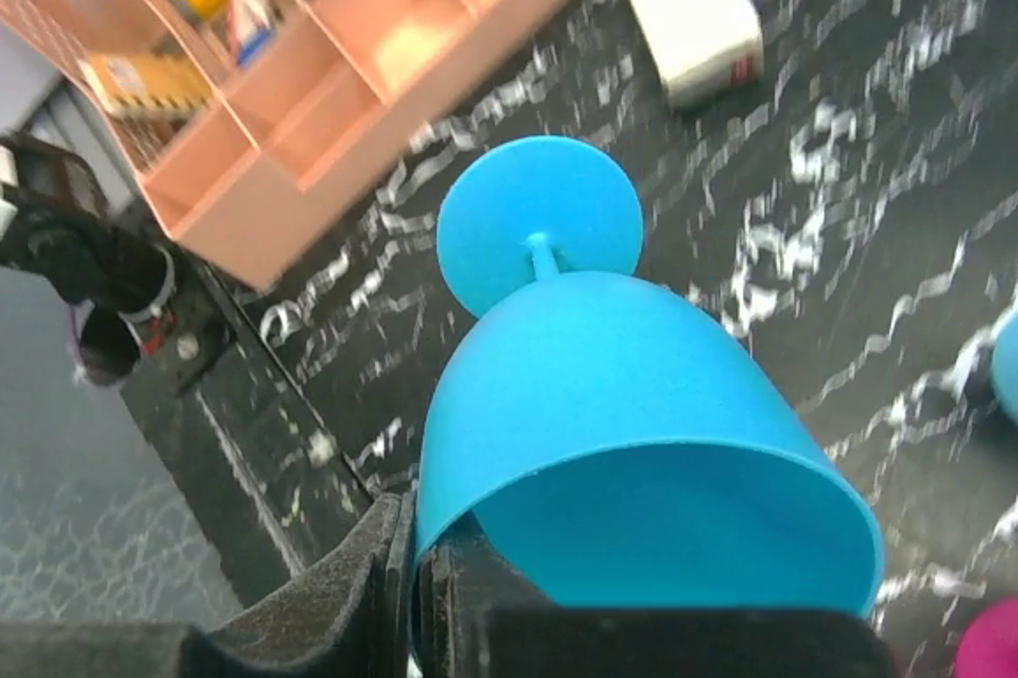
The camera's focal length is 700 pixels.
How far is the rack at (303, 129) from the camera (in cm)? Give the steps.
True size ≈ 16.2 cm
Edge pixels: (272, 41), (272, 284)
Size in pixels = 284 − 41 = 243 px
Depth = focal length × true size ÷ size in pixels = 700 × 16.2 ÷ 243 = 46.7 cm
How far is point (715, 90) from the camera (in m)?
0.401
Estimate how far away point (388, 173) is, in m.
0.495
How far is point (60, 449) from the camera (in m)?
0.581
